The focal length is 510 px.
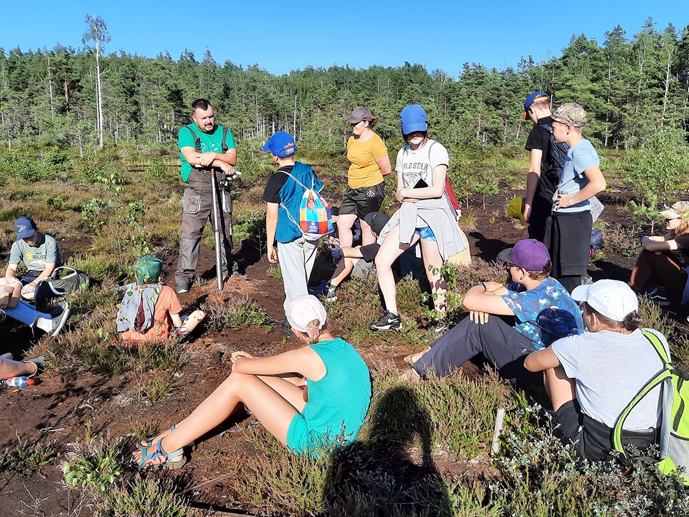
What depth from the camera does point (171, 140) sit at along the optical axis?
138 ft

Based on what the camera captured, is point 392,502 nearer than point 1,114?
Yes

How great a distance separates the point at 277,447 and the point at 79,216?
10.6 m

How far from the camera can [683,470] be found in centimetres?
234

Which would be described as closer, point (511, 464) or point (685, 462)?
point (685, 462)

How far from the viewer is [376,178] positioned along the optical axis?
620 centimetres

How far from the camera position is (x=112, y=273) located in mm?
7306

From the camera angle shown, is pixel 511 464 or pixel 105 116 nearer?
pixel 511 464

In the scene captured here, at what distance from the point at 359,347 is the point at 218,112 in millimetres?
74210

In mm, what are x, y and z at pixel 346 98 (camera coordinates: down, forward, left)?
(-24959, 79092, -438)

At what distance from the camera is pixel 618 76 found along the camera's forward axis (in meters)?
50.1

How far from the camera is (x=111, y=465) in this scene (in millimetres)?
2993

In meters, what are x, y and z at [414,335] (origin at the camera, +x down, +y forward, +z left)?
(0.72, 4.75, -0.66)

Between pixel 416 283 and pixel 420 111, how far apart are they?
2076 millimetres

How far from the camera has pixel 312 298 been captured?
114 inches

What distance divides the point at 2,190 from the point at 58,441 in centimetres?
1514

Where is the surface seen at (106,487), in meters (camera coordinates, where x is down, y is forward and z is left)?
(1.26, 2.83, 1.30)

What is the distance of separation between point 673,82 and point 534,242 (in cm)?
5761

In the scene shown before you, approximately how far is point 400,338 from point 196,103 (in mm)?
3512

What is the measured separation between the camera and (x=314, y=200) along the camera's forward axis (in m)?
4.78

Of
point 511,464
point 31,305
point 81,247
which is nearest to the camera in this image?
point 511,464

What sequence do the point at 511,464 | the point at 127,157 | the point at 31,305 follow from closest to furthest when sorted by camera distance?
the point at 511,464 → the point at 31,305 → the point at 127,157

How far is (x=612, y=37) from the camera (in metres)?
70.6
